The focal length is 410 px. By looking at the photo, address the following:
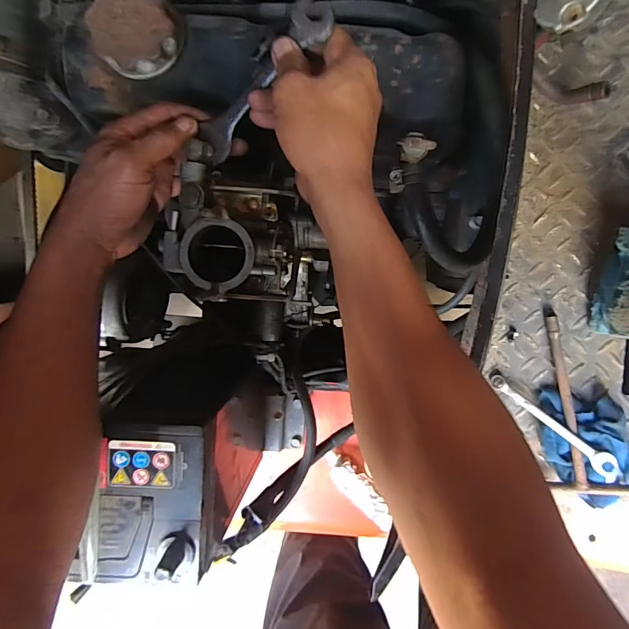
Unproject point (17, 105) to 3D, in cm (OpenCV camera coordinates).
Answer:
(-26.4, -19.2, 38.7)

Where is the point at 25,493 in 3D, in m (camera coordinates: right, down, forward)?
(-0.167, 0.102, 0.280)

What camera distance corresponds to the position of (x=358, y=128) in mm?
251

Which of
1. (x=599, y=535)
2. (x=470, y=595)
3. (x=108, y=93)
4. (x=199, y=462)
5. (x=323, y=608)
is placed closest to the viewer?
(x=470, y=595)

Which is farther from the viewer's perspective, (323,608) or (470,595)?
(323,608)

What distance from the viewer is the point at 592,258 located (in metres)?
0.446

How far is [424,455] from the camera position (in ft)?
0.748

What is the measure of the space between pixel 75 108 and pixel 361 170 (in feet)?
1.072

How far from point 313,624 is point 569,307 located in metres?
0.523

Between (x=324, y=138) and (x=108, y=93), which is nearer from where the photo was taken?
(x=324, y=138)

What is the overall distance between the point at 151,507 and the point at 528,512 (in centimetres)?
26.1

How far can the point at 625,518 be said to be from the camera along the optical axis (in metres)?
0.478

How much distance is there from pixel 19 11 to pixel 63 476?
39.9 centimetres

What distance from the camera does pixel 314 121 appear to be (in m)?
0.243

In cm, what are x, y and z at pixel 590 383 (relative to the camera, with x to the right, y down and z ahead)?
(33.1, 8.1, 46.8)

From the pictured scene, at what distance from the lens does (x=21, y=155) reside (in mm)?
471

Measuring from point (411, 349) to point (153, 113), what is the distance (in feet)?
0.894

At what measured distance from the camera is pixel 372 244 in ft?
0.794

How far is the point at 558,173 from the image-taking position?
443mm

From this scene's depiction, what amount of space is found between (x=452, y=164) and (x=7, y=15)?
431 millimetres

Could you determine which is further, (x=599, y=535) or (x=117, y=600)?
(x=117, y=600)

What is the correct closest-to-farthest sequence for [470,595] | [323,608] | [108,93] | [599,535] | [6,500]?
[470,595]
[6,500]
[108,93]
[599,535]
[323,608]

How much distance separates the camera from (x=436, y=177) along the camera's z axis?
1.354ft
